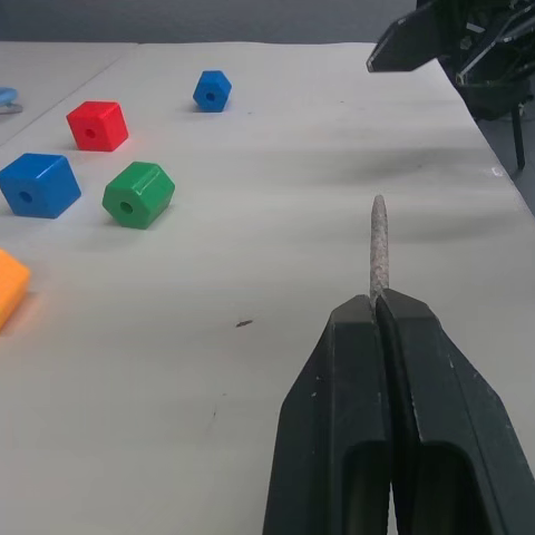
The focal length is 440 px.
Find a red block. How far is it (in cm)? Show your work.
Position in the image: (98, 128)
Edges: (73, 135), (123, 118)
Size in pixels = sqrt((123 - 73)**2 + (135 - 118)**2) = 53 px
Physical size ~ 3.8 cm
Depth = focal length * physical size / size in pixels = 440 * 3.8 / 53 = 31.5 cm
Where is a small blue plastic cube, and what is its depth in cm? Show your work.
Position in the image: (39, 186)
Edges: (8, 203), (70, 169)
Size in pixels = sqrt((70 - 8)**2 + (203 - 169)**2) = 71 px
Physical size ~ 4.1 cm
Depth = focal length * physical size / size in pixels = 440 * 4.1 / 71 = 25.4 cm
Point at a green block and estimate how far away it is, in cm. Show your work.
Position in the image: (138, 195)
Edges: (115, 218), (163, 170)
Size in pixels = sqrt((163 - 115)**2 + (218 - 170)**2) = 68 px
Physical size ~ 4.0 cm
Depth = focal length * physical size / size in pixels = 440 * 4.0 / 68 = 25.9 cm
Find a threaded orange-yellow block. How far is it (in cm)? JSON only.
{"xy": [5, 278], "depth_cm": 19.9}
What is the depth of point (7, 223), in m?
0.266
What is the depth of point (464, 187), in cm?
29.8
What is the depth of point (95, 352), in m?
0.190
